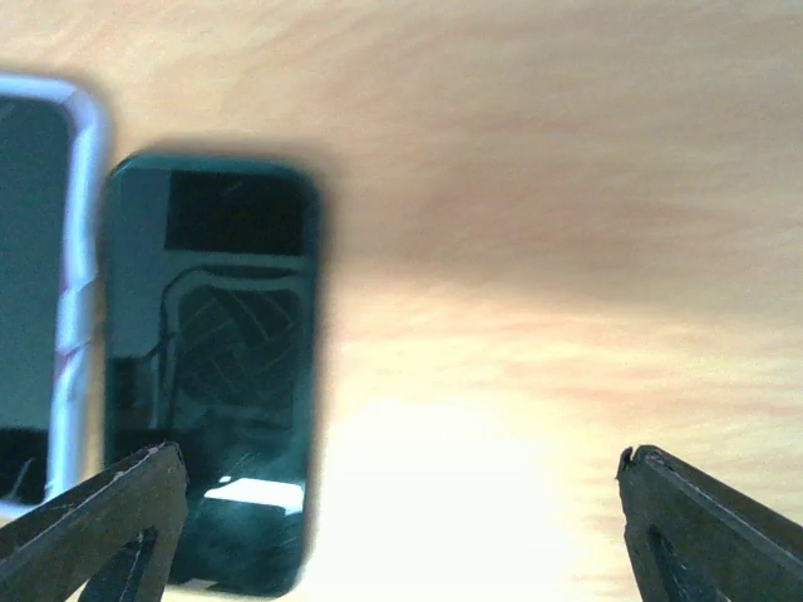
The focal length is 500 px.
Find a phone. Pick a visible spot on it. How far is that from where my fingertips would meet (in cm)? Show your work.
Where the fingertips would meet: pixel (401, 472), depth: about 9.5 cm
Phone: pixel (213, 245), depth: about 16.3 cm
Forward = object depth - fingertip depth = 16.3 - 9.5 = 6.8 cm
Right of the fingertips: about -6.2 cm
Down from the fingertips: about -5.1 cm
Straight-line distance = sqrt(forward^2 + right^2 + down^2) = sqrt(6.8^2 + (-6.2)^2 + (-5.1)^2) = 10.5 cm
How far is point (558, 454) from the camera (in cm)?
16.8
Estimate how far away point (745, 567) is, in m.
0.06
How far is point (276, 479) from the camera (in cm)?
16.9
